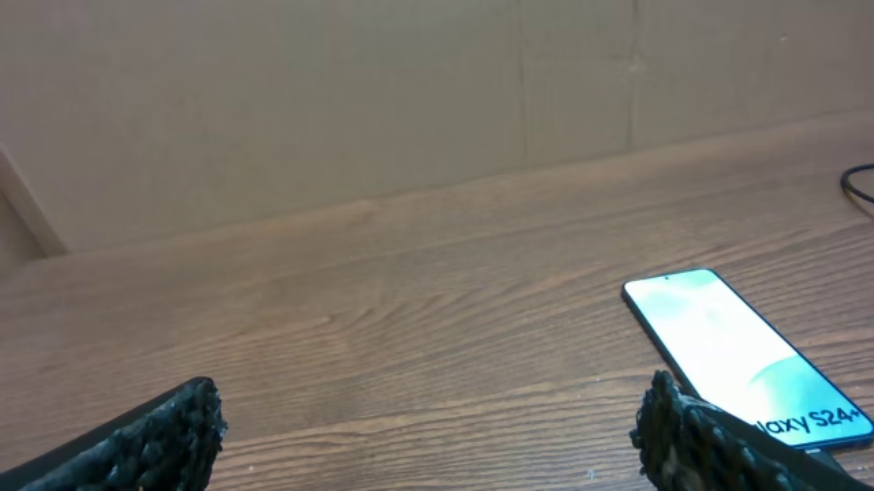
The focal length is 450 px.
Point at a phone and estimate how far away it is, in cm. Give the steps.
Pixel: (735, 362)
Endpoints: (646, 278), (825, 447)
Size in pixels = √((825 − 646)² + (447 − 278)²) = 246 px
Actual size ≈ 15.6 cm
Depth = focal length × actual size / size in pixels = 450 × 15.6 / 246 = 28.5 cm
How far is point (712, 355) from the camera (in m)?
0.287
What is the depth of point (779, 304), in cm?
32.6
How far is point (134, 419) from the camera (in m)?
0.071
